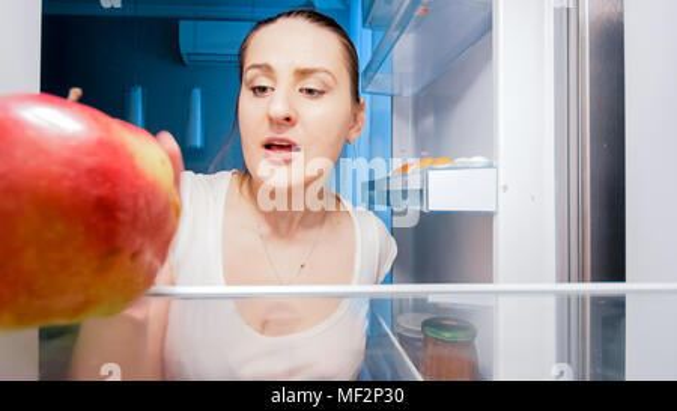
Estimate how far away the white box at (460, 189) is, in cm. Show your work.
Edges: (425, 188), (496, 188)
True size: about 14.7 cm
Size in the image = 496 - 425 = 71 px
Focal length: about 310 px
Depth = focal length * true size / size in the image = 310 * 14.7 / 71 = 64.2 cm
